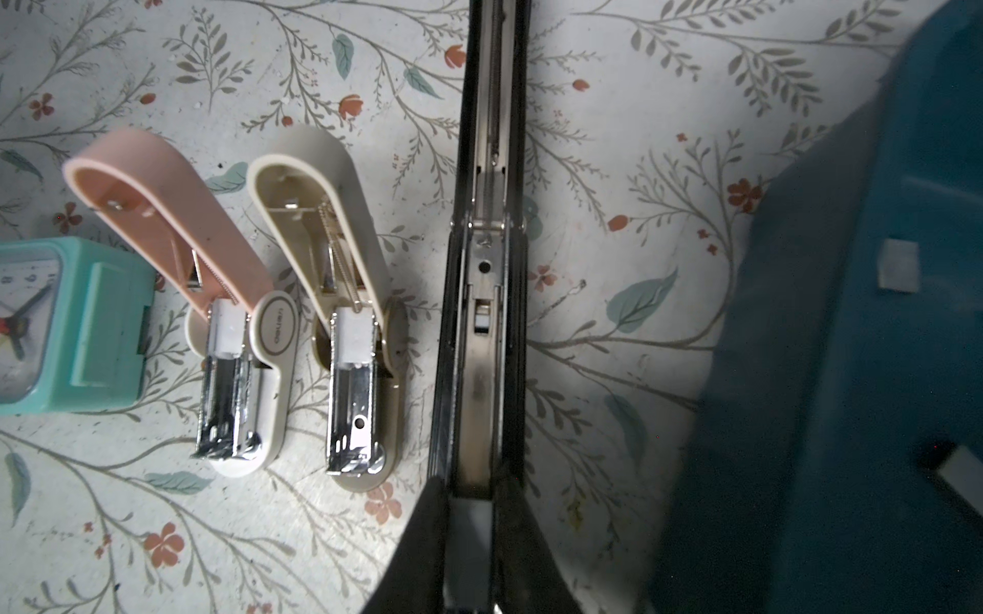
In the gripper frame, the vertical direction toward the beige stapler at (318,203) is up.
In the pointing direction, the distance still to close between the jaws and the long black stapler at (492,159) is 7 centimeters.
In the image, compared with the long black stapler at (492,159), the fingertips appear lower.
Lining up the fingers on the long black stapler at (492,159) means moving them 1 centimeter to the right and 7 centimeters up.
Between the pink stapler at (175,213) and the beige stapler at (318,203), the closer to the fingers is the beige stapler.
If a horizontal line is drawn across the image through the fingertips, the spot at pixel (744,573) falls below it.
